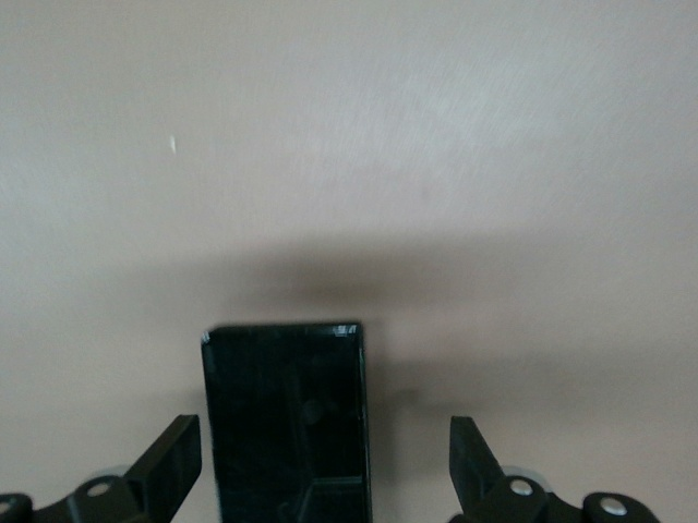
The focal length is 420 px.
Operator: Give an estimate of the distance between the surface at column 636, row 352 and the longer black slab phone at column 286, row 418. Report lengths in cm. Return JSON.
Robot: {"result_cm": 15.1}
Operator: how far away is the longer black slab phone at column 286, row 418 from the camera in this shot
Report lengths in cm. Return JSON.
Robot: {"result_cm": 17.8}
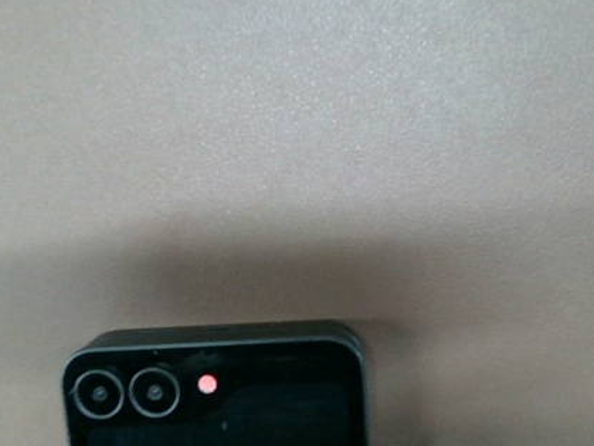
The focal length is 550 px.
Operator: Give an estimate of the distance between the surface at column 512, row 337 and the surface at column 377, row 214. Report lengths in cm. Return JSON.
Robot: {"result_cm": 4.4}
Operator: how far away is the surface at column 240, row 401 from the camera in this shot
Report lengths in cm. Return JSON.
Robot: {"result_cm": 12.1}
